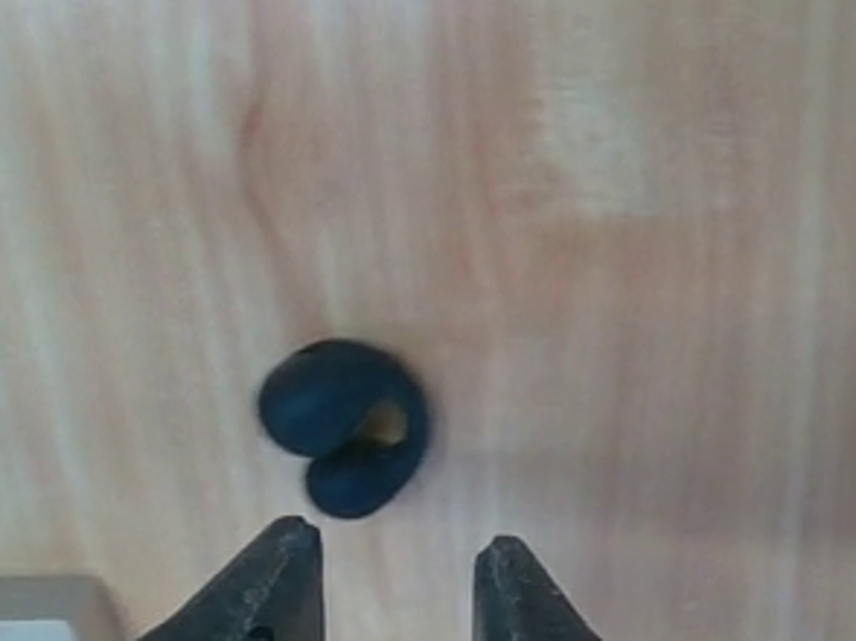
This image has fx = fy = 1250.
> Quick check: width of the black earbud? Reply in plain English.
Probably around 20 mm.
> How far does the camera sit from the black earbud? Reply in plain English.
The depth is 176 mm.
